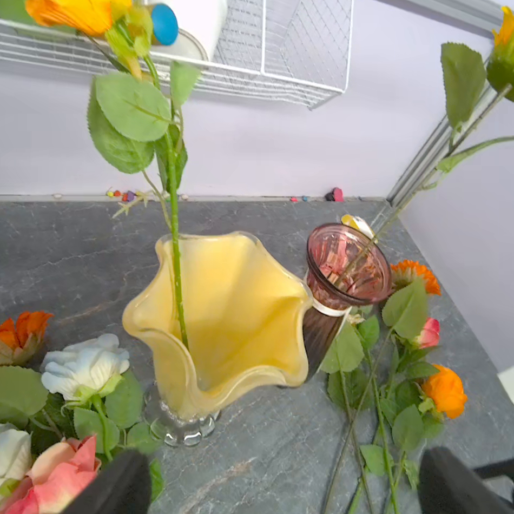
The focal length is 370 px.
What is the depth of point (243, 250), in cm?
32.9
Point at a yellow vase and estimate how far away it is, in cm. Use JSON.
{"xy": [246, 300], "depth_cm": 34.0}
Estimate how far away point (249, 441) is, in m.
0.447
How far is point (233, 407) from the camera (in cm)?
46.5
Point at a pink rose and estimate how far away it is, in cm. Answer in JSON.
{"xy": [63, 471], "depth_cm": 31.6}
